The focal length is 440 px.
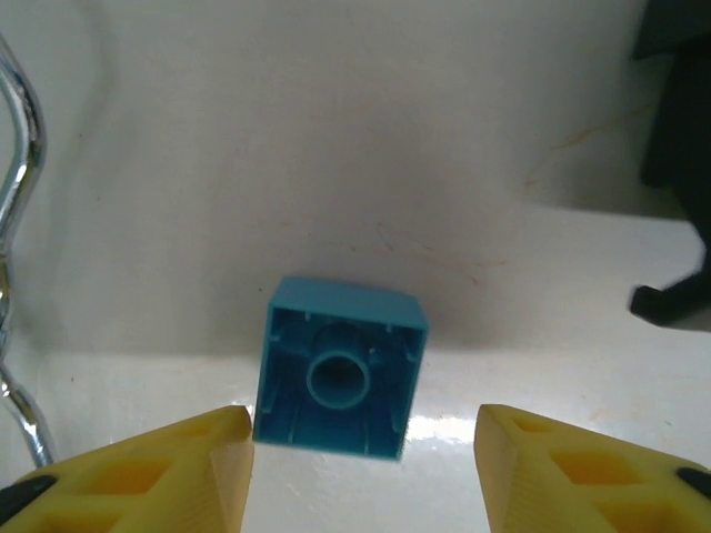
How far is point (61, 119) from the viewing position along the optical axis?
0.097 m

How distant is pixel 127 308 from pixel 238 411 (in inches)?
1.67

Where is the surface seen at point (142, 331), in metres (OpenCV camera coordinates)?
(-0.053, 0.016, 0.109)

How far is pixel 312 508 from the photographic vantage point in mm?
121

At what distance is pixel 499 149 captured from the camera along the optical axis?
9.8cm

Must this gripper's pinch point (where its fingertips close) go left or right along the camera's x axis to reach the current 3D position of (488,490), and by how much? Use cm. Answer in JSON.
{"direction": "right", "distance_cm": 2.5}

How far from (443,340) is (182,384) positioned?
6.8 centimetres

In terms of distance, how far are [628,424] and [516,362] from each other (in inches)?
1.45

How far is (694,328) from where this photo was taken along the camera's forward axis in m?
0.076

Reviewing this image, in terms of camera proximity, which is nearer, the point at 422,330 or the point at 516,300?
the point at 422,330

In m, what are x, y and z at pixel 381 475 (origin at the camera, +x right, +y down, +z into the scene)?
(0.007, 0.057, 0.119)

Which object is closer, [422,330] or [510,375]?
[422,330]

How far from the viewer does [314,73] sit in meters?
0.095

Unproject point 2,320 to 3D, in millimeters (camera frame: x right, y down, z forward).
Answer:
(-83, 13, 102)

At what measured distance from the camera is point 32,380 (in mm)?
112

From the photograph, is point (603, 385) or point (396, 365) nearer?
point (396, 365)

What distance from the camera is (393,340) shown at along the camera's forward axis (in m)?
0.091

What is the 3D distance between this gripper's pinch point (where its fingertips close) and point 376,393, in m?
0.008

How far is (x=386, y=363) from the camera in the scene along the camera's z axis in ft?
0.304

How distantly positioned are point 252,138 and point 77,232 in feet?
0.157

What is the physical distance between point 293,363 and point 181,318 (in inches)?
1.40

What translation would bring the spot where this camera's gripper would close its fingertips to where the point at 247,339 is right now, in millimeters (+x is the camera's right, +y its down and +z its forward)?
(-29, -16, 16)

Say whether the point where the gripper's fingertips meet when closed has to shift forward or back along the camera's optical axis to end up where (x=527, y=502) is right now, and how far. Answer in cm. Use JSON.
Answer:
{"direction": "back", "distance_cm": 2.8}

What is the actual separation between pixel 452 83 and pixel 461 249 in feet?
0.122

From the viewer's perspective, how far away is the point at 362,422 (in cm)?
9.3
